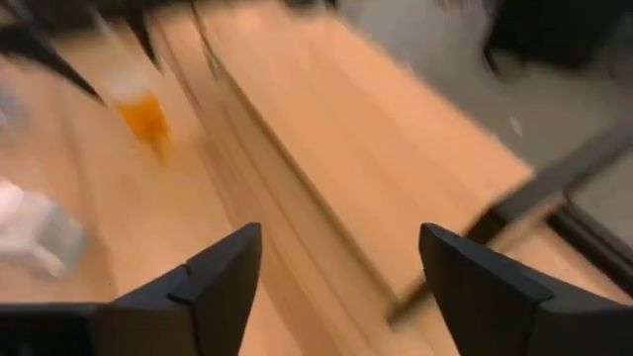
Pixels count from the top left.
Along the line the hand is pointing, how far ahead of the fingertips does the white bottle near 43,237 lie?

123 millimetres

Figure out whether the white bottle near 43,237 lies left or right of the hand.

left

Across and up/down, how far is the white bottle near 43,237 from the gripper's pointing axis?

225 millimetres to the left; 76 millimetres down

